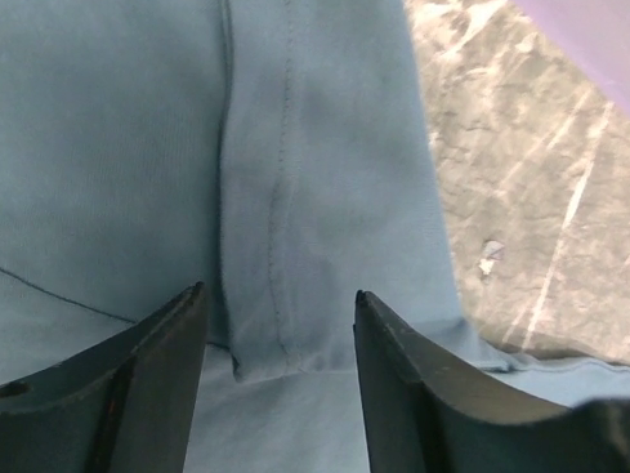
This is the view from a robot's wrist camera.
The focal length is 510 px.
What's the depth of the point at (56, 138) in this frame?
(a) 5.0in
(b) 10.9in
a
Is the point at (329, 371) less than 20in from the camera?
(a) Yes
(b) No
a
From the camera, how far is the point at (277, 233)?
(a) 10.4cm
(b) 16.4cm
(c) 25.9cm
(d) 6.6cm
b
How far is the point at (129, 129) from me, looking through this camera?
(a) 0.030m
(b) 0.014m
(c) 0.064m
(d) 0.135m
d
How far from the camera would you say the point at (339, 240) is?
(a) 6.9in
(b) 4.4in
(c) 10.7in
a
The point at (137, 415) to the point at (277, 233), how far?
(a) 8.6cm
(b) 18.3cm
a
